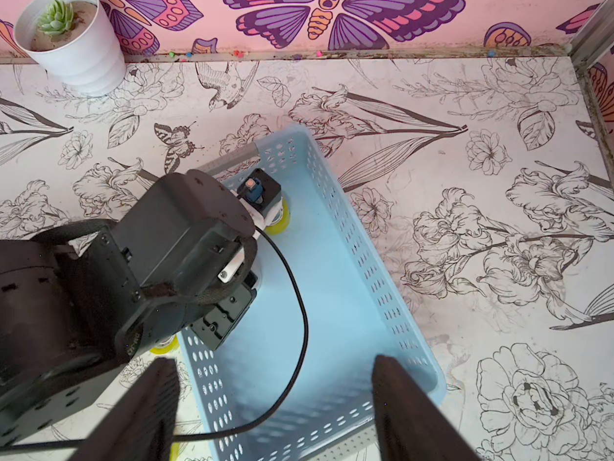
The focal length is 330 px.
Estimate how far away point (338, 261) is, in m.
0.414
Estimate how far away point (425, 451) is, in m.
0.064
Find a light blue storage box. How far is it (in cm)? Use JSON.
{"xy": [361, 324], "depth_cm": 38.5}
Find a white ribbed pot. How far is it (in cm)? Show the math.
Location: (87, 63)
Edges: (36, 61), (111, 25)
Size in the image = √((111 − 36)² + (61 − 25)²) = 83 px
True size ≈ 11.5 cm
Depth = focal length × true size / size in the image = 330 × 11.5 / 83 = 45.7 cm
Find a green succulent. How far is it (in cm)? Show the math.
Location: (54, 22)
Edges: (47, 34), (69, 3)
Size in the image = √((69 − 47)² + (34 − 3)²) = 38 px
True size ≈ 5.5 cm
Depth = focal length × true size / size in the image = 330 × 5.5 / 38 = 47.8 cm
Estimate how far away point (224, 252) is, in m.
0.202
